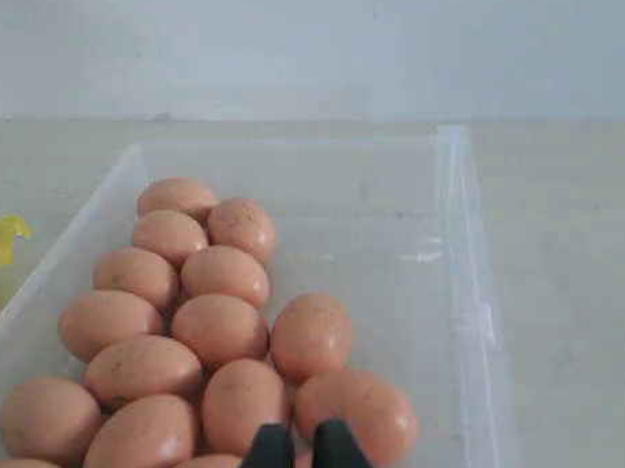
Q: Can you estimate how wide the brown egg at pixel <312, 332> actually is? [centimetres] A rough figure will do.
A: 4 cm
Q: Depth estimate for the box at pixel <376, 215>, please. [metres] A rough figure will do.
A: 0.52 m
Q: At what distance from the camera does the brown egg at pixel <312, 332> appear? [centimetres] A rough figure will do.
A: 34 cm
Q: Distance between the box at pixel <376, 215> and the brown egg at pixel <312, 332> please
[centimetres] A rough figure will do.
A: 20 cm
